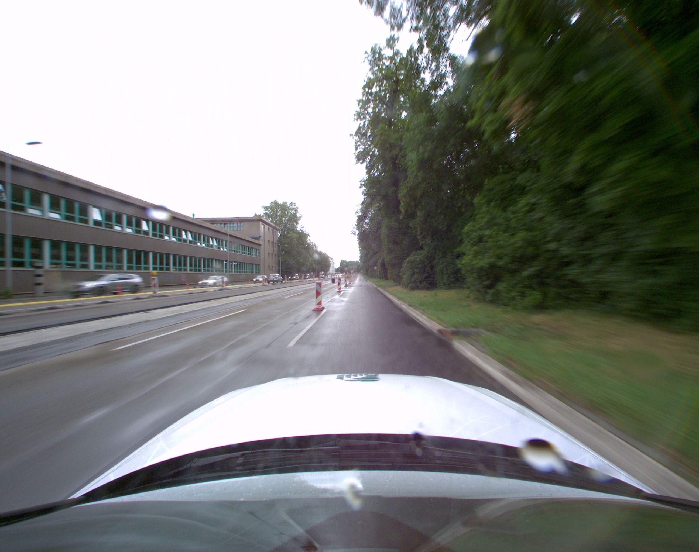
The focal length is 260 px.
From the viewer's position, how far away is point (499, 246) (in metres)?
8.51

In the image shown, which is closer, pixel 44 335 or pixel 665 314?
pixel 665 314

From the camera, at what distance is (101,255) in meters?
29.4

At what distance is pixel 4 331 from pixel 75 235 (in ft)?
83.1

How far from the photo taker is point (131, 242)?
30.3 meters

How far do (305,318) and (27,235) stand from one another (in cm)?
2768

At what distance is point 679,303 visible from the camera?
4568 millimetres

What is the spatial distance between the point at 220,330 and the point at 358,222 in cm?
4228

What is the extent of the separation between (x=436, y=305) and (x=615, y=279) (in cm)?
585

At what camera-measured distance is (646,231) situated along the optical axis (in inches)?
171

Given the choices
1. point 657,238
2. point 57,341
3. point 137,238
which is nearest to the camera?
point 657,238

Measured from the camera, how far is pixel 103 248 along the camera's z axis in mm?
27054

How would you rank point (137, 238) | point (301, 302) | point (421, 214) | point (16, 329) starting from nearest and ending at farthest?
point (16, 329) → point (301, 302) → point (421, 214) → point (137, 238)

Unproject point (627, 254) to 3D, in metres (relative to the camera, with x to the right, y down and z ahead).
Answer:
(5.81, -0.42, 5.56)

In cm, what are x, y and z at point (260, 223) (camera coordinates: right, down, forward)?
(-2504, -1340, 6996)

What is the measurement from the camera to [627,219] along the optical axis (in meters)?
4.78

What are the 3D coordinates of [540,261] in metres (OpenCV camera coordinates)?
(5.98, -0.42, 8.41)

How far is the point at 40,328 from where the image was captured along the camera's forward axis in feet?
22.5

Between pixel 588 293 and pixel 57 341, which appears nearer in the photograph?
pixel 57 341

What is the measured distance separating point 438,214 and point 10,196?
3187 centimetres

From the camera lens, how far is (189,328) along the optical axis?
275 inches

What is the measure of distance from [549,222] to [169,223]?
42.8m

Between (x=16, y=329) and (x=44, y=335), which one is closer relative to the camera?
(x=44, y=335)
